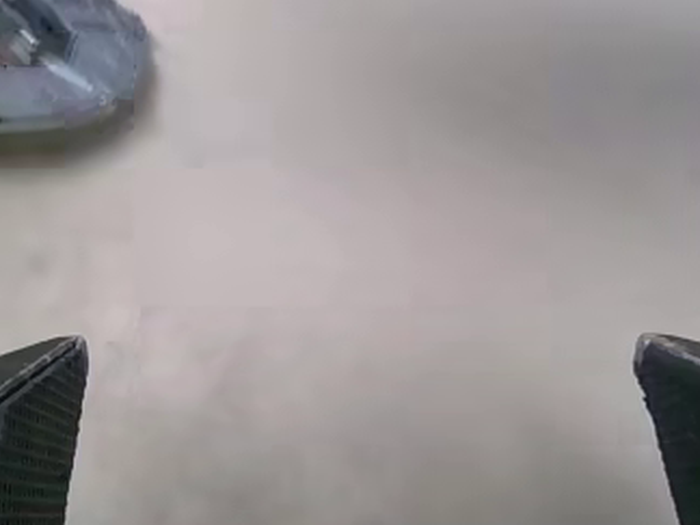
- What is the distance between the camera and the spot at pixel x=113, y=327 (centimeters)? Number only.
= 15.9
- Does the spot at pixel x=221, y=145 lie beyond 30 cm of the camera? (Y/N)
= N
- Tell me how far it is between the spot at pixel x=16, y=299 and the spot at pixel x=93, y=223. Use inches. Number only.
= 1.0
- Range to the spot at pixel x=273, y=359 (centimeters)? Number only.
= 16.3
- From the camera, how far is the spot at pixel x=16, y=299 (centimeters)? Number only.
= 15.6
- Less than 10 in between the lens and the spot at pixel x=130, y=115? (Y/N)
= Y
